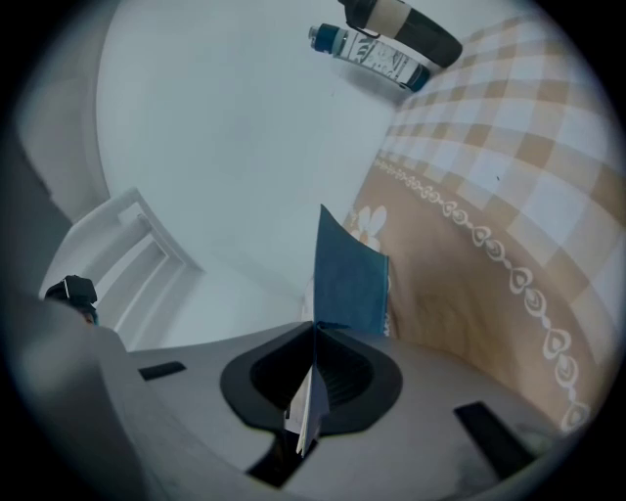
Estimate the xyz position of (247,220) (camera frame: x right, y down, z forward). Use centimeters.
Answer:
(-27.0, -11.1, 57.0)

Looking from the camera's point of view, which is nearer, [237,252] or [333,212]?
[333,212]

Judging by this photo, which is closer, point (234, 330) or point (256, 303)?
point (234, 330)

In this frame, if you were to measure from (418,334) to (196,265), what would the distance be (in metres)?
1.186

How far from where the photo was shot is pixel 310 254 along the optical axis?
648 millimetres

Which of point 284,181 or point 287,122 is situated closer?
point 287,122

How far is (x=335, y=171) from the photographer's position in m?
0.420

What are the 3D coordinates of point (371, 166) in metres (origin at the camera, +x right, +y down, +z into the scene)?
(0.167, -0.237, 0.386)

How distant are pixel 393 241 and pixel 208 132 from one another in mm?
621

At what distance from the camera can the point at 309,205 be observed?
50.2 centimetres

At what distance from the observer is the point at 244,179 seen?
0.460 metres

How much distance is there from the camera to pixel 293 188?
0.468m

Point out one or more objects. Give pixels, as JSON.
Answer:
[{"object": "blue cover", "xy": [351, 278]}]

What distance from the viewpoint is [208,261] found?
31.58 inches

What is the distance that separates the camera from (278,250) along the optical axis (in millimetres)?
658

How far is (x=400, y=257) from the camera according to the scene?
193 millimetres

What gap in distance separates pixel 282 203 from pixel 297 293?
56.4cm

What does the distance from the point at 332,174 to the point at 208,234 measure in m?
0.643
